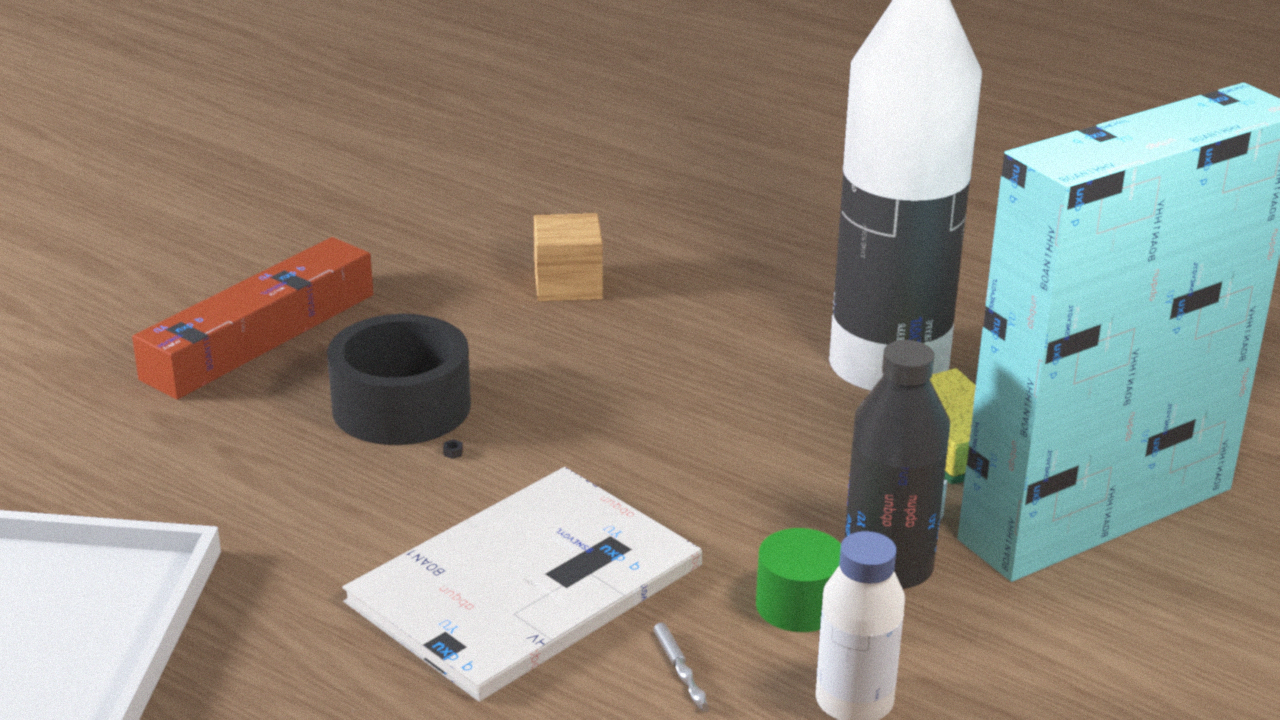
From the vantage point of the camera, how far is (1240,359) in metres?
1.228

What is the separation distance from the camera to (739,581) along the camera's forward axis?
1202 millimetres

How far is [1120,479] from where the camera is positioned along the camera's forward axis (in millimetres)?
1217

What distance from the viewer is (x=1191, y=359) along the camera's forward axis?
1199mm

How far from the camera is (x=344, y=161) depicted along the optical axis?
5.600 feet

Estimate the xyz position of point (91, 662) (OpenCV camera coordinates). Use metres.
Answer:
(-0.319, 0.176, 1.125)

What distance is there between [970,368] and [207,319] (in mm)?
557

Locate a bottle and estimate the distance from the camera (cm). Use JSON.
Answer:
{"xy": [901, 461], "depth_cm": 114.6}

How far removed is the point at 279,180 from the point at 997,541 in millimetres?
761

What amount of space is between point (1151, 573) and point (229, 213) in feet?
2.692

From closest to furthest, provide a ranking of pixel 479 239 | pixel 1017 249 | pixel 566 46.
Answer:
pixel 1017 249
pixel 479 239
pixel 566 46

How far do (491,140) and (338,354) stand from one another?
462mm

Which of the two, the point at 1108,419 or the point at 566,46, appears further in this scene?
the point at 566,46

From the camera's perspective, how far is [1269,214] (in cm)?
117.4

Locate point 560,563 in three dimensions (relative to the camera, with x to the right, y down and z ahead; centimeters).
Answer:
(-4.9, 12.6, 119.6)

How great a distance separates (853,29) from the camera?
198.6 centimetres

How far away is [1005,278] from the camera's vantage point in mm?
1127

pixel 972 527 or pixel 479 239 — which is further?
pixel 479 239
